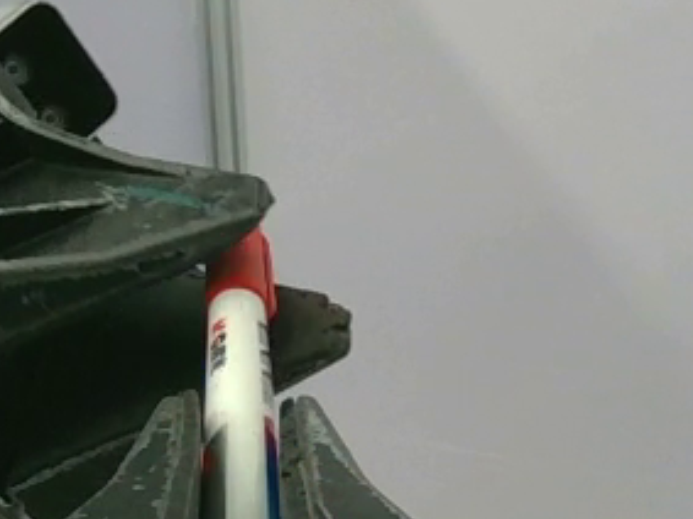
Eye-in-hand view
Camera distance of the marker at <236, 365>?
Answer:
Approx. 15.3 centimeters.
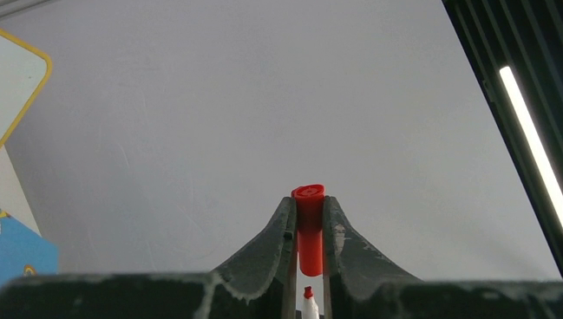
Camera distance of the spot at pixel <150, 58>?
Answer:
Approx. 80.0 centimeters.
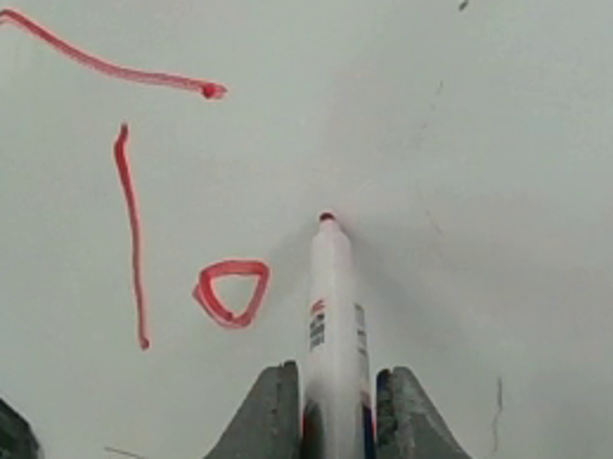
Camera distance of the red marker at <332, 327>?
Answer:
Approx. 16.1 centimeters.
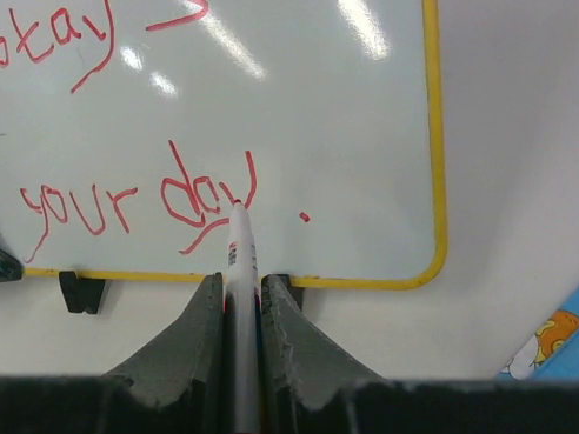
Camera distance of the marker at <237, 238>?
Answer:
Approx. 17.6 centimeters.
